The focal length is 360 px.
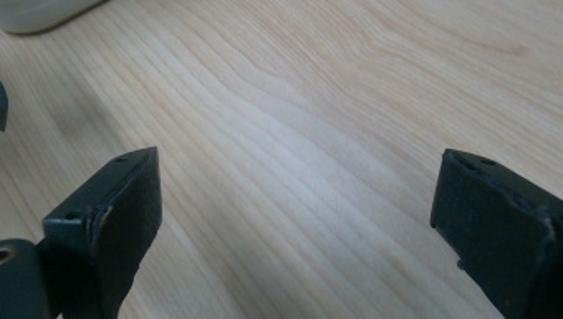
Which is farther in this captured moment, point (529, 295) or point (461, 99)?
point (461, 99)

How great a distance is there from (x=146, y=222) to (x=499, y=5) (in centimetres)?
20.2

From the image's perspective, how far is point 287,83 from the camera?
0.551 ft

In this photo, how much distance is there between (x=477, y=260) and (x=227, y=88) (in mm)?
123

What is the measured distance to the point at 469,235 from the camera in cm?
8.5

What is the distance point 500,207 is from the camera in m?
0.075

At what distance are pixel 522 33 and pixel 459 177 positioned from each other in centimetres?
13.4

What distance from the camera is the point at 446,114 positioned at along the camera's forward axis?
155 mm

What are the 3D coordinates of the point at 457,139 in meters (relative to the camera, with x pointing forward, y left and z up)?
(0.148, -0.071, 0.008)

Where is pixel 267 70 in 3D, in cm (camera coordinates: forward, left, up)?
(17.2, 0.7, 4.3)

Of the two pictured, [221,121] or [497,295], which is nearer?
[497,295]

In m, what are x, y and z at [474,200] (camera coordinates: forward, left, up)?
(0.083, -0.043, -0.009)

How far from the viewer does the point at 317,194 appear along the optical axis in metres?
0.138

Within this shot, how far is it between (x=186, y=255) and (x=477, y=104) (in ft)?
0.440

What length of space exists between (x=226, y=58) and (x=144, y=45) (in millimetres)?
46

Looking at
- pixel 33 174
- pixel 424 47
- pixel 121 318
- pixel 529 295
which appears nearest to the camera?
pixel 529 295

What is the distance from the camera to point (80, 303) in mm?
64

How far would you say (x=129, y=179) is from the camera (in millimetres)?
76

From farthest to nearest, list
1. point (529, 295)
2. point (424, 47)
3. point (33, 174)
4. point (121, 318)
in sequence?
point (424, 47) > point (33, 174) > point (121, 318) > point (529, 295)

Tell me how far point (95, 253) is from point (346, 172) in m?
0.100

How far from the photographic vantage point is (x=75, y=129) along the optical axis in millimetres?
159

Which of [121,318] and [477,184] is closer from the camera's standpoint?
[477,184]

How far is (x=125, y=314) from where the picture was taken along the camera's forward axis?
11.8cm
